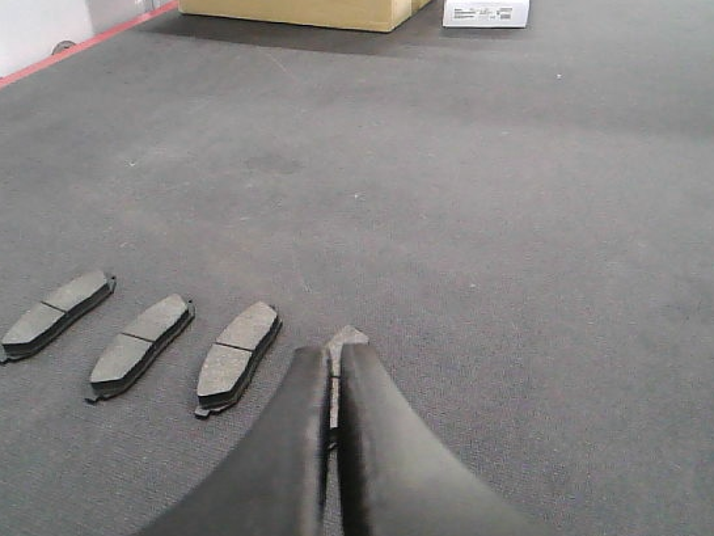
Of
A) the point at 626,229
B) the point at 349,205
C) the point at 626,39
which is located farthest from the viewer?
the point at 626,39

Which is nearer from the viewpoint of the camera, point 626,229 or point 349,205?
point 626,229

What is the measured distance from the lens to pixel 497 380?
18.45 inches

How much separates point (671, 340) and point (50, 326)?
477 millimetres

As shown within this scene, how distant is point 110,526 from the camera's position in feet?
1.283

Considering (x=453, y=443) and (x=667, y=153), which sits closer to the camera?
(x=453, y=443)

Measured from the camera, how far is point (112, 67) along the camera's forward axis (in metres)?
1.035

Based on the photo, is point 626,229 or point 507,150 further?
point 507,150

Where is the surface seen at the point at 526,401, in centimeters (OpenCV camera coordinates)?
(11.5, 9.1, 45.3)

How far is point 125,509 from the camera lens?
1.310 ft

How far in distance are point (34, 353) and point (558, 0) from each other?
1.122m

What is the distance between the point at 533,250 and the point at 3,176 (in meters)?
0.600

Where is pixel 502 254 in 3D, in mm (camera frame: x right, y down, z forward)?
(130, -12, 586)

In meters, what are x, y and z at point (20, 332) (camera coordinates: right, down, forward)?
(-0.266, 0.051, 0.508)

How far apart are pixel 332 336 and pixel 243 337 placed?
69mm

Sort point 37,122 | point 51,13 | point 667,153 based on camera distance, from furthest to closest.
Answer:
point 51,13 → point 37,122 → point 667,153

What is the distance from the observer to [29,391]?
1.567ft

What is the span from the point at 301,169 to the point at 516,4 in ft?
1.947

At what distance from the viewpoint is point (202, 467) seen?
0.420m

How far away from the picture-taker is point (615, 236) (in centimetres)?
60.2

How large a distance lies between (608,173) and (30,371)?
1.911 feet

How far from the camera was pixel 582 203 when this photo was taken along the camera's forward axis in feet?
2.127

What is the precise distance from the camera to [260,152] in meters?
0.767
